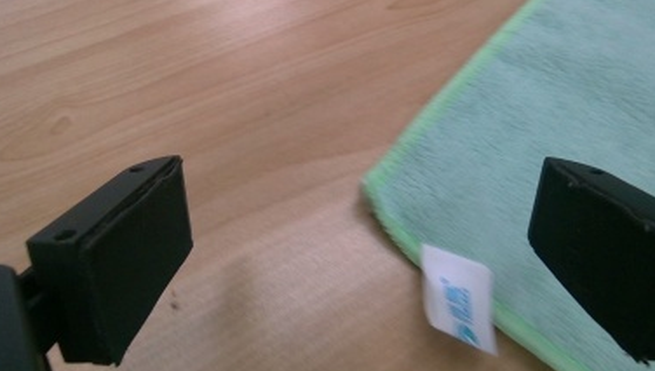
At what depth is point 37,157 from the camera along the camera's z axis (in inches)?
5.82

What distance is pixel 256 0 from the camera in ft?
0.613

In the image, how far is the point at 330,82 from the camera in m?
0.164

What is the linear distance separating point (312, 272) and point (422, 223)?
0.043 meters

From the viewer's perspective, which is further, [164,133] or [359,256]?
[164,133]

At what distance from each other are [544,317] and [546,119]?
0.269ft

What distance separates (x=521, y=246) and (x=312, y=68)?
11.1 centimetres

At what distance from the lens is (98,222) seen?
6.3cm

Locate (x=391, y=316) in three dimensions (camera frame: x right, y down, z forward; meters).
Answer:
(0.021, 0.042, 0.123)

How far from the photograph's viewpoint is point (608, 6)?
18.6 cm

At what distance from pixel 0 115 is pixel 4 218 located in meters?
0.048

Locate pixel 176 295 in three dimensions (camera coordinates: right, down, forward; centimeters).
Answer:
(-4.9, 3.6, 12.6)

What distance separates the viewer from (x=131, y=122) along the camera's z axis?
0.155 meters

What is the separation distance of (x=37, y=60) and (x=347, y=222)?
15.7 centimetres

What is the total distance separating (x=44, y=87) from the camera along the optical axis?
16.3 cm

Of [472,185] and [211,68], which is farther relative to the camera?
[211,68]

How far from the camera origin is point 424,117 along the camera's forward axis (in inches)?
6.16

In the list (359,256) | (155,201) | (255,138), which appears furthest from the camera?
(255,138)

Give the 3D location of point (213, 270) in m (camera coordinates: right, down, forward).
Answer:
(-0.038, 0.029, 0.129)

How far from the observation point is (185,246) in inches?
3.51

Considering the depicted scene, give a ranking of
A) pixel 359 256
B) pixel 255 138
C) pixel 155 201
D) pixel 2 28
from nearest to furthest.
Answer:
pixel 155 201
pixel 359 256
pixel 255 138
pixel 2 28

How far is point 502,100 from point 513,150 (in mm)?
25
